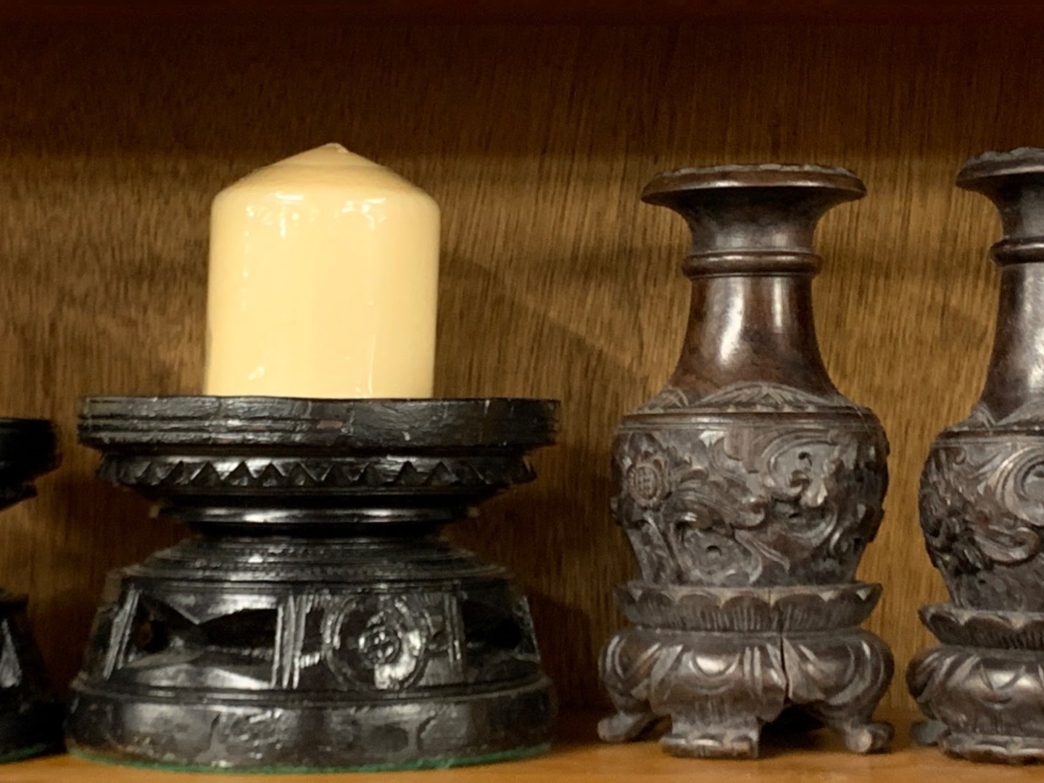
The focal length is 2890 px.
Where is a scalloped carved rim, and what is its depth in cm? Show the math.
Pixel: (315, 472)
Endpoints: (101, 472), (533, 472)
Size in pixels = 533 - 101 = 432 px
Physical size ~ 12.3 cm
Depth = focal length * physical size / size in pixels = 2890 * 12.3 / 432 = 82.3 cm
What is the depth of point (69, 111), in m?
0.978
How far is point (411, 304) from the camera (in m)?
0.850
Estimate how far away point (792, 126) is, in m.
0.975
